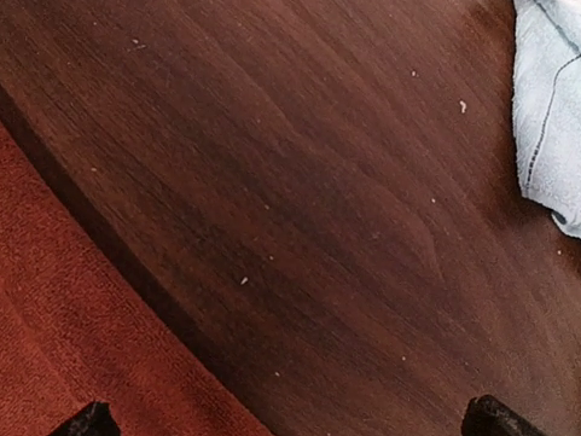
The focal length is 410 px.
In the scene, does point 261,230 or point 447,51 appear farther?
point 447,51

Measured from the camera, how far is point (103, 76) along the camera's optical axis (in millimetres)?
133

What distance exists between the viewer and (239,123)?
0.149m

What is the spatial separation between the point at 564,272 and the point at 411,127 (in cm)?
13.6

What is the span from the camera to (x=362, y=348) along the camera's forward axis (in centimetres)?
15.8

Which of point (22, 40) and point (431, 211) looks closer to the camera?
point (22, 40)

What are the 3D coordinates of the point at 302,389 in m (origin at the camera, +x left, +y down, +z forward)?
(-0.005, 0.066, 0.148)

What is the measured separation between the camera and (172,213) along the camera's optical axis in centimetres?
13.9

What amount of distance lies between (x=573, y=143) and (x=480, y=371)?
0.467 ft

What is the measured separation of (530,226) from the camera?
19.7cm

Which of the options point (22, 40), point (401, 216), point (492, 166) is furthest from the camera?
point (492, 166)

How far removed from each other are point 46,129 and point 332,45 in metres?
0.120

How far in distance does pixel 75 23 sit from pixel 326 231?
0.128 metres

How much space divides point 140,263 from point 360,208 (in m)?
0.086

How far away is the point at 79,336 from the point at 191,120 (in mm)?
85

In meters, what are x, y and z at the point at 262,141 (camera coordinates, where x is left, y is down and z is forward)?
(0.010, -0.028, 0.151)

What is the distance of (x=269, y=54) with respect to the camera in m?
0.156

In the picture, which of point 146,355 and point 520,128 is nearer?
point 146,355

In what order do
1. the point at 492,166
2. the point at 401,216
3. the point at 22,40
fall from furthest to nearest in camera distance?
the point at 492,166 > the point at 401,216 > the point at 22,40

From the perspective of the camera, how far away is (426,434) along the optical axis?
0.165 m

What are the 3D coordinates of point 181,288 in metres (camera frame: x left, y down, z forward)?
(0.038, 0.024, 0.137)

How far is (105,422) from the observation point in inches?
3.46

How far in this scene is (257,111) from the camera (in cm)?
15.2
